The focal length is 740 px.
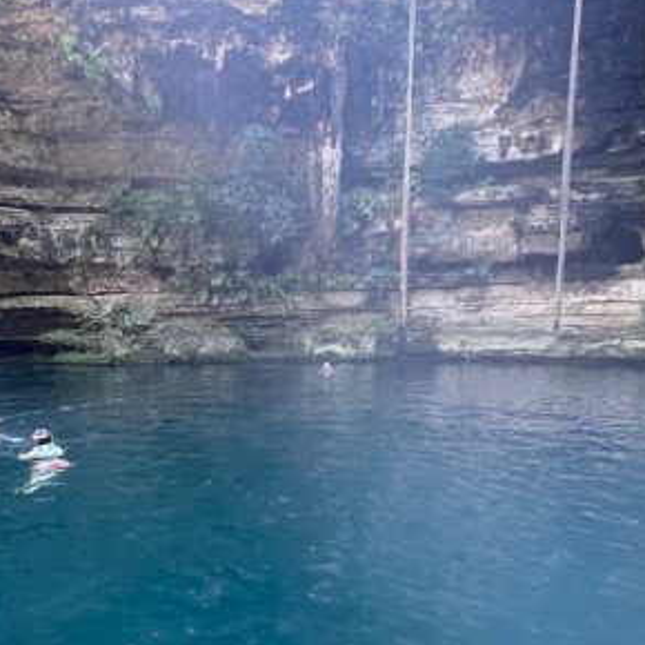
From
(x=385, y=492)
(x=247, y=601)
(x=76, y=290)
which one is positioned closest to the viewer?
(x=247, y=601)

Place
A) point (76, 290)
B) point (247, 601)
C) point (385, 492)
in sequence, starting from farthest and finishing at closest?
point (76, 290) > point (385, 492) > point (247, 601)

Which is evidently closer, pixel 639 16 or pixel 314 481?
pixel 314 481

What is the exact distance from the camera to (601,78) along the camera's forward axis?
85.0 ft

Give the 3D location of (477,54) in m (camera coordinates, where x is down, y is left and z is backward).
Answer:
(-8.74, -4.87, -28.03)

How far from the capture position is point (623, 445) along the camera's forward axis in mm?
12542

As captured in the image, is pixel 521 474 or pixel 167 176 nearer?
pixel 521 474

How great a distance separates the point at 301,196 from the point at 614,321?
1093 centimetres

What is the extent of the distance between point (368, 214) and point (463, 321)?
4994mm

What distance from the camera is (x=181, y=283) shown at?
2560 centimetres

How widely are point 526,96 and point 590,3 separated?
9.64 feet

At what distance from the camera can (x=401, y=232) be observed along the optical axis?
26.2 meters

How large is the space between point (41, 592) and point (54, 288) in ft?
62.6

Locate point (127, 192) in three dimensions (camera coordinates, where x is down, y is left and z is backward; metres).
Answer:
(-4.31, 6.61, -24.95)

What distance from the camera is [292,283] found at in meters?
27.1

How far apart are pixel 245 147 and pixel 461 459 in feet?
59.5

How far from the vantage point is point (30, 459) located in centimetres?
1016

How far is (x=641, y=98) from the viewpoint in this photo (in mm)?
25301

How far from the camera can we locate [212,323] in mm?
25620

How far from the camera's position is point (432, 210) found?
89.1 ft

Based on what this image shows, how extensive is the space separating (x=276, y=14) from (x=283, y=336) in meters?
10.9

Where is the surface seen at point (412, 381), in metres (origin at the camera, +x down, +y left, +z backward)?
(1.70, -2.33, -20.74)
